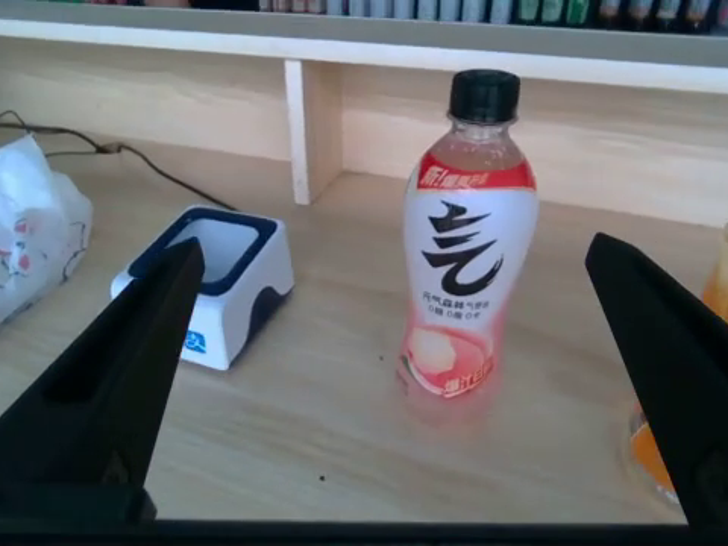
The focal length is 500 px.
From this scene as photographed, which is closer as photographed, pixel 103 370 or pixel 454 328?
pixel 103 370

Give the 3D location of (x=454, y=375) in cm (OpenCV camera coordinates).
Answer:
(5.1, 5.8, 28.0)

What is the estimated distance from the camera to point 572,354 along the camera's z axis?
366mm

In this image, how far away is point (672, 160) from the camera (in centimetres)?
49.1

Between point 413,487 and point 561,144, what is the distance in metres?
0.396

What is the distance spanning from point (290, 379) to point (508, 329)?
173 mm

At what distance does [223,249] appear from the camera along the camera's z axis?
365mm

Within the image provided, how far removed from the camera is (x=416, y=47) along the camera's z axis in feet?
1.490

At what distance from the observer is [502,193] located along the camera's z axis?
0.728 ft

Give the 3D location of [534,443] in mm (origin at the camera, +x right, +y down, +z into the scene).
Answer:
(105, 105, 303)

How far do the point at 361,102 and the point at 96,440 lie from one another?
0.545m

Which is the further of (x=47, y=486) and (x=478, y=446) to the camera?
(x=478, y=446)

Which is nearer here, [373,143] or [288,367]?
[288,367]

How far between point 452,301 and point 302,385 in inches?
5.51

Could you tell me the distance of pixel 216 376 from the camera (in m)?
0.346

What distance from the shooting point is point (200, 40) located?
1.724 feet

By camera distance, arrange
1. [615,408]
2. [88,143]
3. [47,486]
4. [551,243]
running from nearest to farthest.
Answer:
[47,486], [615,408], [551,243], [88,143]

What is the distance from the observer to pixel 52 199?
452 millimetres

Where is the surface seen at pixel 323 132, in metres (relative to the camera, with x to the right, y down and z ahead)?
(-0.045, -0.156, 0.550)

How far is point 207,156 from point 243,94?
99mm

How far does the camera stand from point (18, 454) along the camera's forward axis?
0.065m

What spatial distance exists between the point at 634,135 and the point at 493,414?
1.117ft

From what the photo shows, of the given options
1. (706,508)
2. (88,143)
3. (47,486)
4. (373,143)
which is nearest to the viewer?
(47,486)
